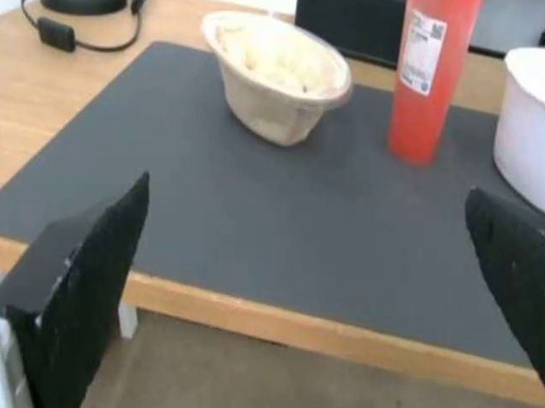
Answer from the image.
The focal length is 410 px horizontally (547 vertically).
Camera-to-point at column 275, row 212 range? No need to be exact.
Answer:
about 37 centimetres
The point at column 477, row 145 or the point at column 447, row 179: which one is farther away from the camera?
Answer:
the point at column 477, row 145
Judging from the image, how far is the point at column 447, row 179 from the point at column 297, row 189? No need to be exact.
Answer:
about 18 centimetres
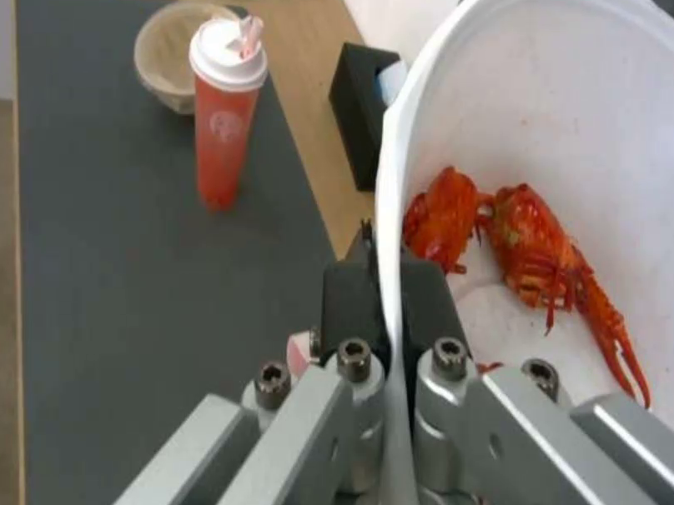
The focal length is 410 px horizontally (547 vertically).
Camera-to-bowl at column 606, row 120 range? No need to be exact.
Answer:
about 19 centimetres
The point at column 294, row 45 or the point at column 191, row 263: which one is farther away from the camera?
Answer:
the point at column 294, row 45
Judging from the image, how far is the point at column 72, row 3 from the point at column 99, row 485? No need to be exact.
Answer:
about 62 centimetres
